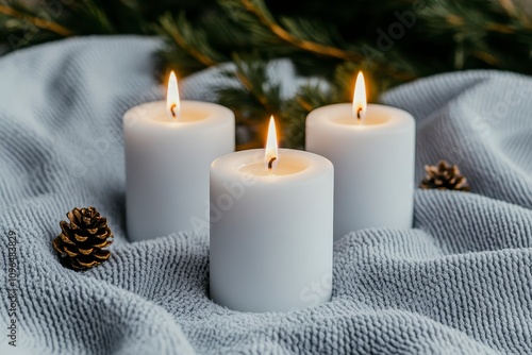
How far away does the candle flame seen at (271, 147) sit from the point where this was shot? 77.6 centimeters
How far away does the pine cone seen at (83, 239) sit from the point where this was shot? 79.0 centimeters
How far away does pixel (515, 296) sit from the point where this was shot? 75.7 centimeters
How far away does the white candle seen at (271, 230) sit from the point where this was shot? 74.7 centimeters
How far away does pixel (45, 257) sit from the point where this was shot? 78.6 centimeters
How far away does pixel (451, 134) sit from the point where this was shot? 93.9 centimeters
